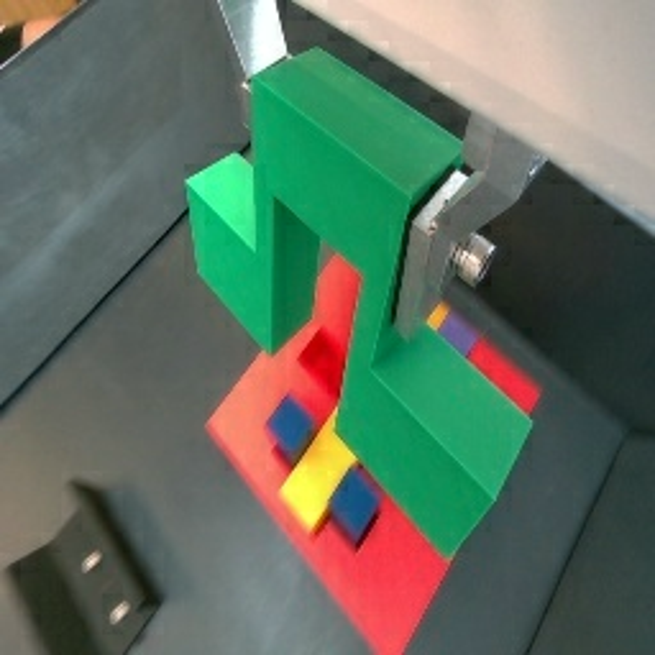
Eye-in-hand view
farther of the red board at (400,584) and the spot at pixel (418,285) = The red board at (400,584).
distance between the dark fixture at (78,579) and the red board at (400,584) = 31.7cm.
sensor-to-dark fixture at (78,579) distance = 39.5cm.
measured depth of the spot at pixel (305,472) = 34.3cm.
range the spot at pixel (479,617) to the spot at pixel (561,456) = 15.1cm.
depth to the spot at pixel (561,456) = 41.1cm.
